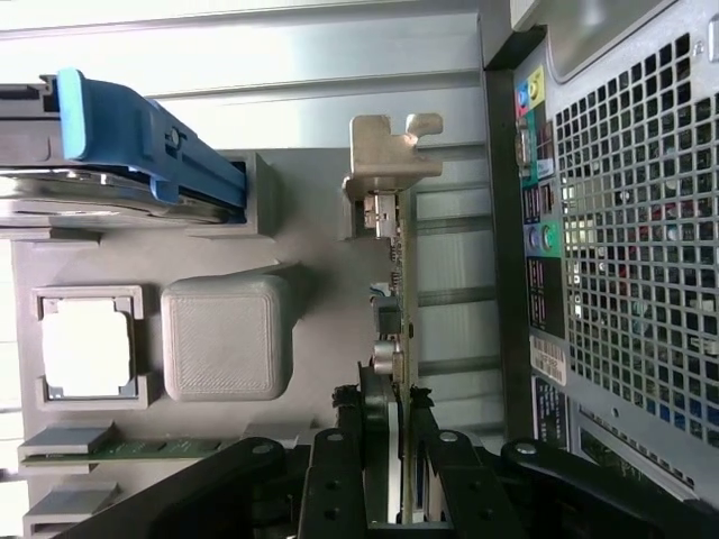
sensor-to-point x=223, y=299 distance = 4.0 inches
estimated depth of point x=501, y=323 = 9.2 inches
depth at the silver bracket @ x=383, y=157 = 5.1 inches
real distance the silver bracket @ x=383, y=157 to point x=229, y=377 = 2.9 inches
point x=636, y=101 range from camera = 5.4 inches
greater camera distance (point x=238, y=18, point x=229, y=377) = Point x=238, y=18
